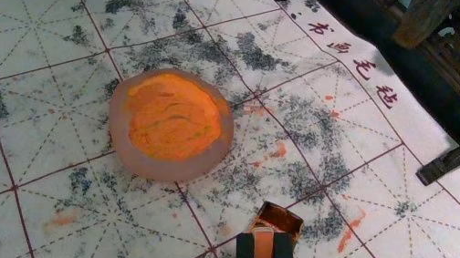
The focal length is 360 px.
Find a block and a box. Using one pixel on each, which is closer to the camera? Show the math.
Block: pixel (263, 242), depth ~ 15.3 cm
Box: pixel (285, 219), depth ~ 22.9 cm
Comparison: 15.3 < 22.9
Closer: block
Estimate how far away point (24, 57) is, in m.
0.301
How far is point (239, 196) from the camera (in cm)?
26.2
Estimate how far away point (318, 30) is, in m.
0.390
